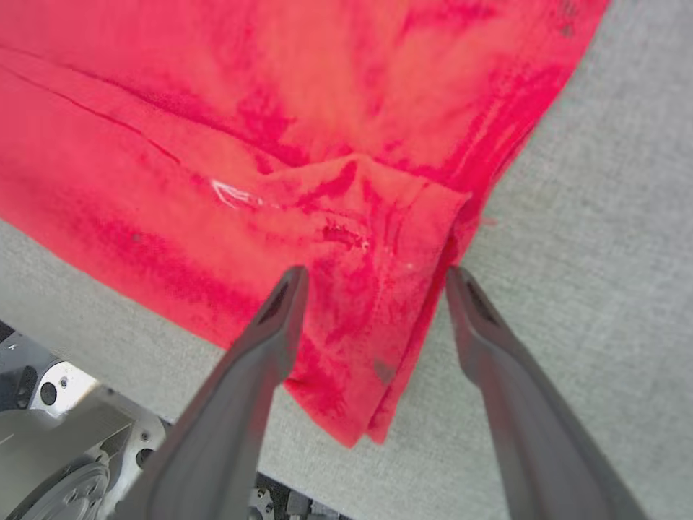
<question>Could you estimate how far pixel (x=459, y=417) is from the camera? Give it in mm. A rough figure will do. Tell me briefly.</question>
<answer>132mm, roughly.</answer>
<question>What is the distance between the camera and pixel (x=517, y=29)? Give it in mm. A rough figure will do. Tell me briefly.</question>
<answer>Roughly 109mm from the viewpoint.</answer>
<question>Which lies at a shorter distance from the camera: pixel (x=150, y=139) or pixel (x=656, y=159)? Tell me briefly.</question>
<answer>Pixel (x=656, y=159), I think.</answer>
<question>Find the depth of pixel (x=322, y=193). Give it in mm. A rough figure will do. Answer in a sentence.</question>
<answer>The camera is 119mm from pixel (x=322, y=193).</answer>
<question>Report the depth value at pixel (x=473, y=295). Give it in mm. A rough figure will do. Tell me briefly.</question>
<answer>Roughly 91mm.</answer>
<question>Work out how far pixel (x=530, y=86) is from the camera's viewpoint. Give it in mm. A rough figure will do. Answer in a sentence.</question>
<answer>I'd estimate 110mm.</answer>
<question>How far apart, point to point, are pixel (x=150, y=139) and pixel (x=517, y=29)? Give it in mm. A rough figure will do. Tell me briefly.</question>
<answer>Straight line: 136mm.</answer>
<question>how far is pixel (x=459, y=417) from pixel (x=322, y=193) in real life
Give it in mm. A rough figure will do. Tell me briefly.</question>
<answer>approx 98mm</answer>
